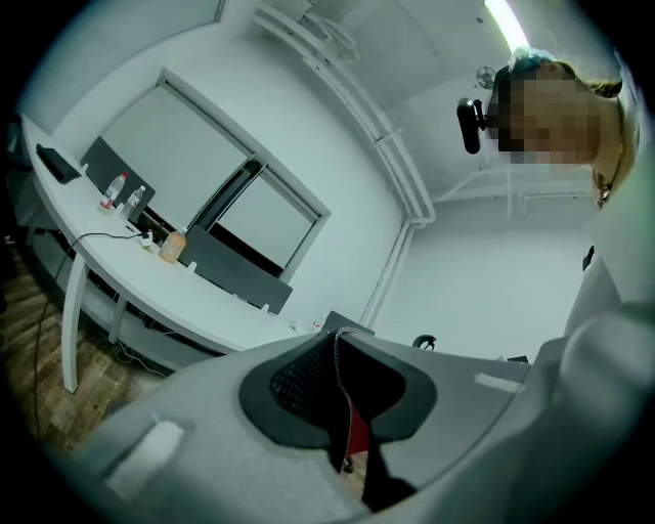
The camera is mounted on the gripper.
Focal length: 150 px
Identify whichever of the point at column 207, row 141 and the point at column 408, row 201 lies farther from the camera. the point at column 408, row 201
how far away is the point at column 303, row 189 from the camera in this shot 1.26 metres
how far is the point at column 303, row 189 from the point at column 408, row 201 in real life 1.61 metres
Who's closer to the camera, the point at column 262, row 318 or the point at column 382, row 267? the point at column 262, row 318
Now determine: the point at column 235, row 195 or the point at column 449, row 173, which is farther from the camera? the point at column 449, row 173
